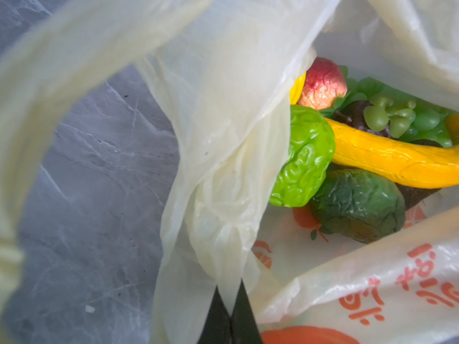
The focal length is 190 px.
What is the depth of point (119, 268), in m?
0.130
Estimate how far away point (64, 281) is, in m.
0.120
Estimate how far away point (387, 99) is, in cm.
18.0
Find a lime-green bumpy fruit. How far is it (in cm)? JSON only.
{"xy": [301, 177], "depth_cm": 12.0}
